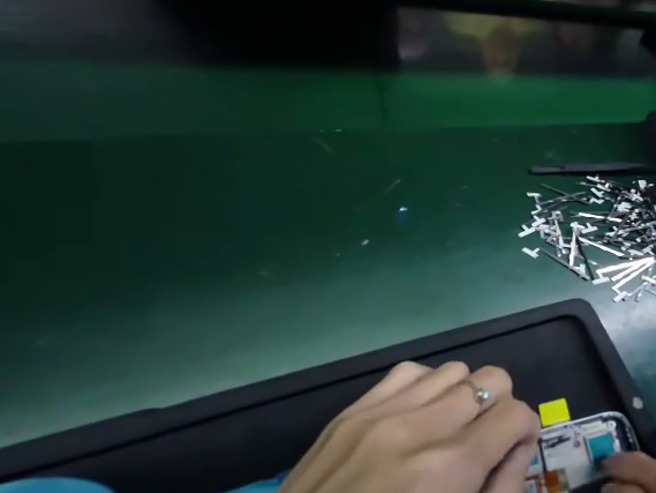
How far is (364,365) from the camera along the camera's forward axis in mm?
196

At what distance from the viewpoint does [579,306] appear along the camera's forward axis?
16.8 cm

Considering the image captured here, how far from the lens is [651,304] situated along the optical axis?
0.171 metres

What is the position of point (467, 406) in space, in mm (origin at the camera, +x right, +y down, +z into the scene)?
(40, 71, 126)

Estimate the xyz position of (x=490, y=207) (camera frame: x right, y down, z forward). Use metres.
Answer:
(0.092, -0.033, 0.241)

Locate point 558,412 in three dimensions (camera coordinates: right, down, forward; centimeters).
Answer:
(9.2, 10.7, 15.7)

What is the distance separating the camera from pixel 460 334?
187mm

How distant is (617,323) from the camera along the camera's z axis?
0.173 metres

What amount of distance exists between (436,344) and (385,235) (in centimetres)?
9.5

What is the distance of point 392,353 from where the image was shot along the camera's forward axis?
0.195 metres

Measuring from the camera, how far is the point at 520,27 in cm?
113.2

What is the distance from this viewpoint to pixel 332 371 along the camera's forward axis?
0.647 feet

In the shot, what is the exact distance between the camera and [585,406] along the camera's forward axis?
0.504 ft
